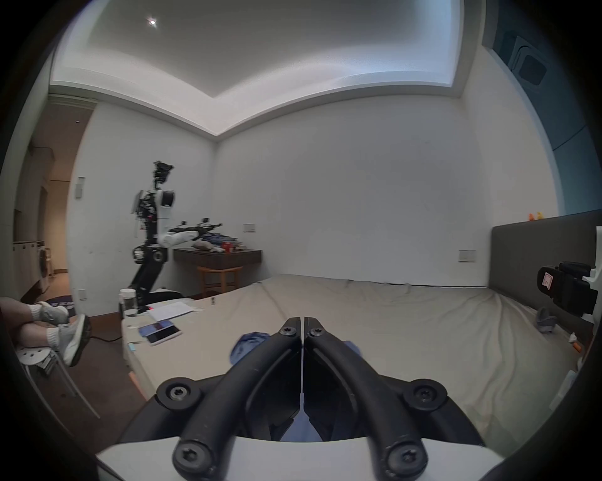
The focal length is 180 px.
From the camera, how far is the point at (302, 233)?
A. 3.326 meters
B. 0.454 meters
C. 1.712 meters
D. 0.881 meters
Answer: C. 1.712 meters
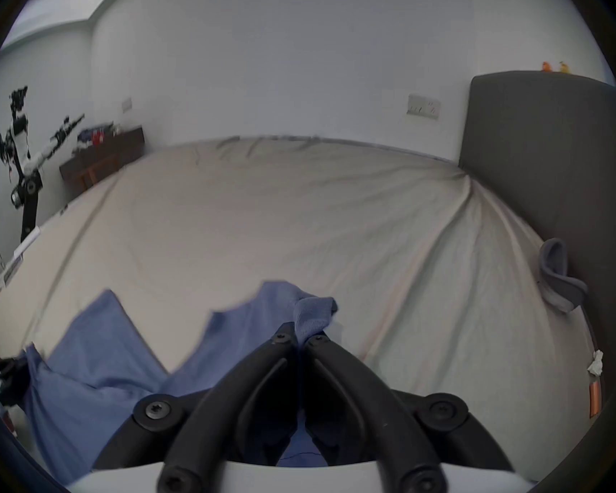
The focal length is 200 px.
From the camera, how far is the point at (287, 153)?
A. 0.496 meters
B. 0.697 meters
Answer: B. 0.697 meters
